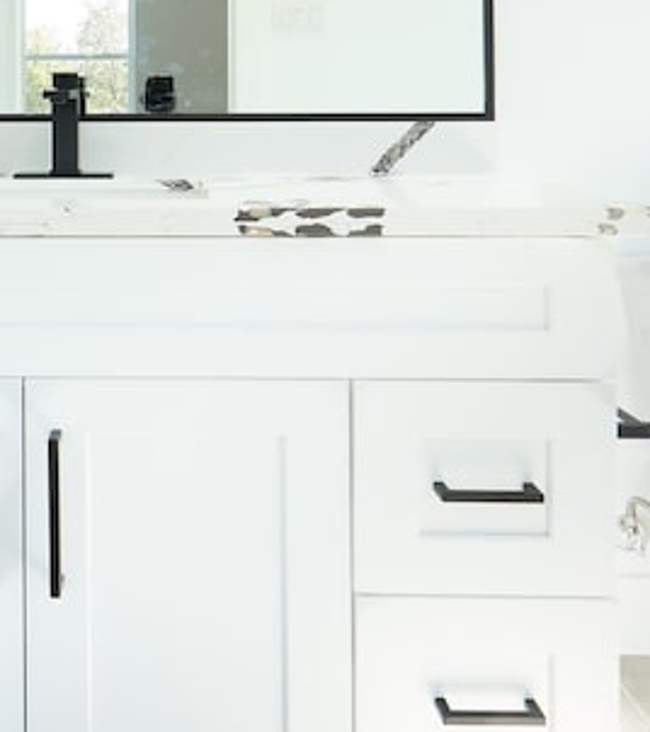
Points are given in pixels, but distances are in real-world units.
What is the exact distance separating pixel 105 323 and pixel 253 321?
18 centimetres

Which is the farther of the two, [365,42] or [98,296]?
[365,42]

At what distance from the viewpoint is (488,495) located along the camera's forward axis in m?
1.58

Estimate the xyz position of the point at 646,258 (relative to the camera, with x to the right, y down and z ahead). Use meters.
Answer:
(0.54, -0.19, 2.27)

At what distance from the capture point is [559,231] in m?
1.55

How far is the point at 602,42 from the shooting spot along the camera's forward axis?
222cm

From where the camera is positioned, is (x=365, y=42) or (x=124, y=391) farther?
(x=365, y=42)

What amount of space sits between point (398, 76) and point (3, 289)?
3.04ft

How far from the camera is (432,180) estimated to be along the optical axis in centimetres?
213

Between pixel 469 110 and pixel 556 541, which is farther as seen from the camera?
pixel 469 110

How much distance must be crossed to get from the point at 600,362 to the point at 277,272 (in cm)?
40

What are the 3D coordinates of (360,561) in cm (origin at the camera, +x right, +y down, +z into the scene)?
(4, 24, 158)

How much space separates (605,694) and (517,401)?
378mm

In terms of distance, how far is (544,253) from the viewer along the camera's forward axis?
1556mm

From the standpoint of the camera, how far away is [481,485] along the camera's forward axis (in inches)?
62.8

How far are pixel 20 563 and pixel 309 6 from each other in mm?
1092

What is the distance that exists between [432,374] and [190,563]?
0.37 meters

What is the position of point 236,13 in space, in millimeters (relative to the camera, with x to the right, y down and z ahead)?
(-148, -591, 2118)

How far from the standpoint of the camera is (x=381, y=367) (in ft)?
5.12

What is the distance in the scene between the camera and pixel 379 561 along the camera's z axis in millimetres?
1588

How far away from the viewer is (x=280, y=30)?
2.13 m
